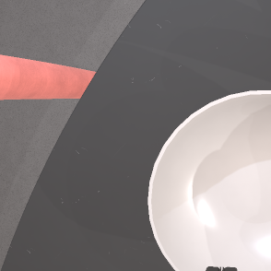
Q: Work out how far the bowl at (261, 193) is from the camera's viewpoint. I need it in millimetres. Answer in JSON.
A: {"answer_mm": 305}
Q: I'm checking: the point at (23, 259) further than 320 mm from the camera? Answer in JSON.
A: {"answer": true}
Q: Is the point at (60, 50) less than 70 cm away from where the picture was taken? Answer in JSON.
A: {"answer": false}
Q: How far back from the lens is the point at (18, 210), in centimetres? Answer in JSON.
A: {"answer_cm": 152.1}
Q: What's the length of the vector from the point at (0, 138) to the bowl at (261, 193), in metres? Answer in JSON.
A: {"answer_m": 1.452}
